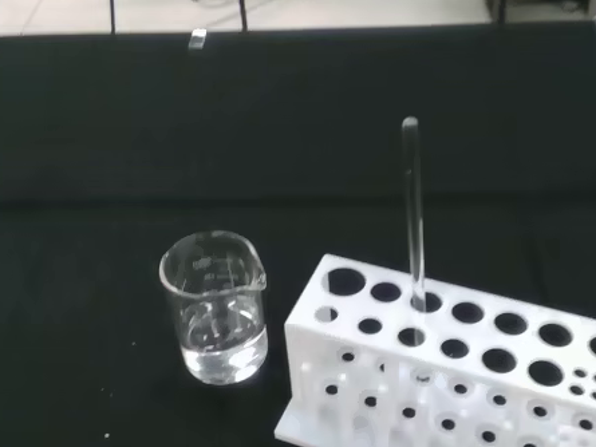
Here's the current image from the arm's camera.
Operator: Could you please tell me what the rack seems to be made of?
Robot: The rack seems to be made of white plastic.
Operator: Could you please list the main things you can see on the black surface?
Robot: A beaker, a rack and a glass rod
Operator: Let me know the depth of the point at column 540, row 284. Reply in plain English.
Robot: Estimated at 663 millimetres.
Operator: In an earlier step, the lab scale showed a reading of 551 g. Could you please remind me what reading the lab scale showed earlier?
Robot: The lab scale showed 551 g.
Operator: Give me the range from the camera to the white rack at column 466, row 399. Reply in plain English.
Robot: About 510 millimetres.
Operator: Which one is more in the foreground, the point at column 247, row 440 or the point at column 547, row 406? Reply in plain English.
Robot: The point at column 547, row 406, by the look of it.
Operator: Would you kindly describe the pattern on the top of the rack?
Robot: Rows of round holes
